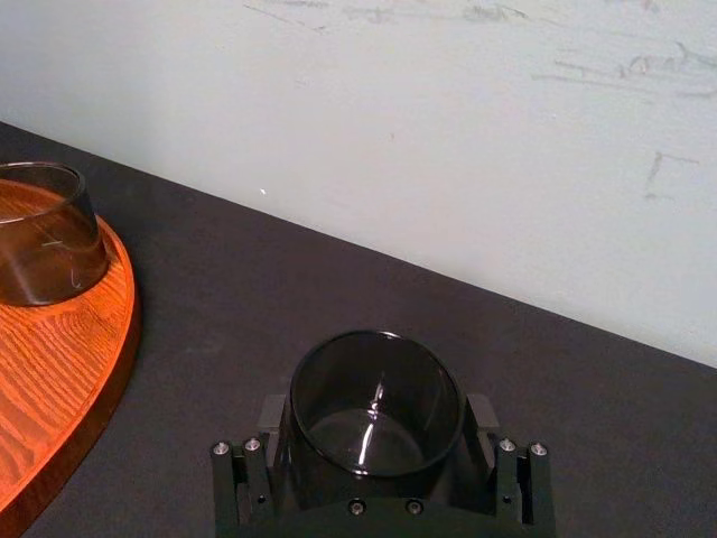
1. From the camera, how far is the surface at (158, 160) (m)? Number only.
0.399
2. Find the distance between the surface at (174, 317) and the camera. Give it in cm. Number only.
27.2
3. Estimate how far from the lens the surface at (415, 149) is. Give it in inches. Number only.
11.8
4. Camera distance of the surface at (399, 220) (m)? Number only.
0.335
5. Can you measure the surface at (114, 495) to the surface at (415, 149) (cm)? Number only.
25.7
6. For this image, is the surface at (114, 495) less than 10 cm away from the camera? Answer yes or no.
no
